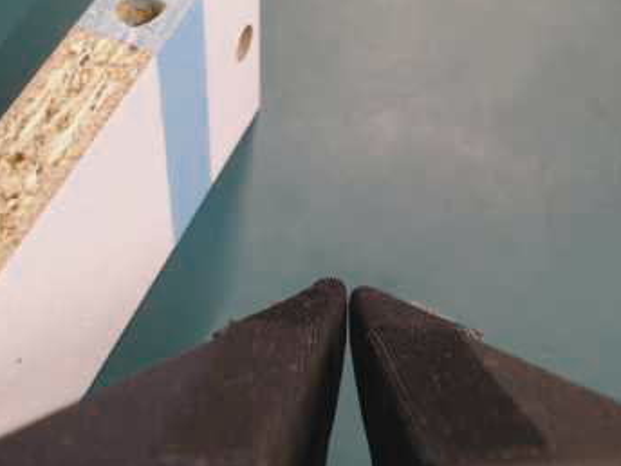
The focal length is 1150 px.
[request] Point to the board, then give the depth in millimeters.
[reply] (71,237), 181 millimeters
[request] Is the camera more than 500 millimeters away from the surface at (370,237)? Write 1 for yes and 0 for no.
[reply] 0
[request] Camera-to-surface at (571,255) range? (in millimeters) Leave out the unit.
[reply] 228
